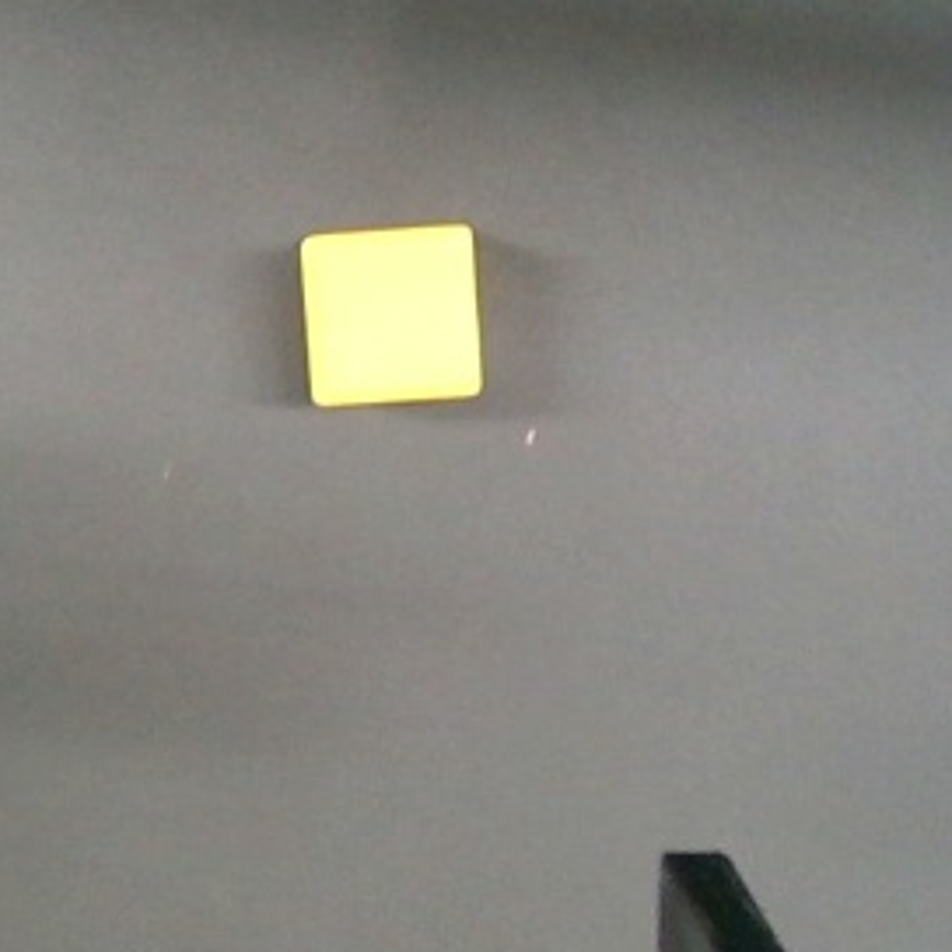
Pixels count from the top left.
**Edge to edge, how wide is the block at 390,292? Reply in plain English.**
Side to side, the width of the block at 390,292 is about 2.0 inches.

**Give me the depth of the block at 390,292. Reply in plain English.**
The block at 390,292 sits 15.8 inches from the camera.

